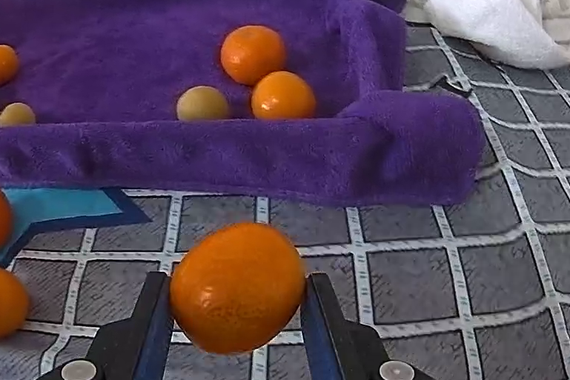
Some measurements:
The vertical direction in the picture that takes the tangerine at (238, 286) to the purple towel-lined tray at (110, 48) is up.
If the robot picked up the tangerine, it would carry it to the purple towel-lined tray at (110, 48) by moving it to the left in the frame.
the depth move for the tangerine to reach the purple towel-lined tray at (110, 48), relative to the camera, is farther
